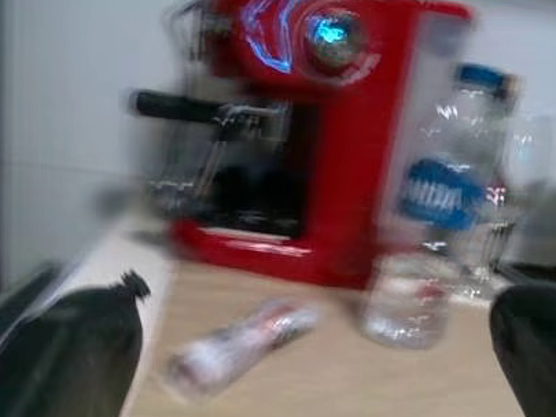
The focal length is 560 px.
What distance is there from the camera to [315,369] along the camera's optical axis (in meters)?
0.368

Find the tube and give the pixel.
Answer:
(238, 342)

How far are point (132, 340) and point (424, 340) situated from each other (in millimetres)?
372

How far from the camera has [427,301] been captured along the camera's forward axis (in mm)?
422

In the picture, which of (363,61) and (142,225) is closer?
(363,61)

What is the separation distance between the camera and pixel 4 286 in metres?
0.676

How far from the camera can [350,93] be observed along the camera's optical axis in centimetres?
50.0

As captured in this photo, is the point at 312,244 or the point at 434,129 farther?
the point at 312,244

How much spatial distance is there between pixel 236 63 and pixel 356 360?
27.5 cm

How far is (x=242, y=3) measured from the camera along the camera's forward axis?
493 mm

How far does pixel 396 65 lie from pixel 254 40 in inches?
4.88

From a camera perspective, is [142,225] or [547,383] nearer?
[547,383]

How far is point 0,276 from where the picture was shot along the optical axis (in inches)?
26.34

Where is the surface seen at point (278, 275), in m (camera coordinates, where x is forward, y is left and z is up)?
(0.527, 0.000, -0.064)

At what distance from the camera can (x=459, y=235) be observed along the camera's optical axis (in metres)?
0.410

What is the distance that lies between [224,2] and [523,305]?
474mm

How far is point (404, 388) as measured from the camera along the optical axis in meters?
0.362

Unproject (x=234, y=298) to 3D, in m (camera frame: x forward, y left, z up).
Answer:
(0.473, 0.037, -0.077)
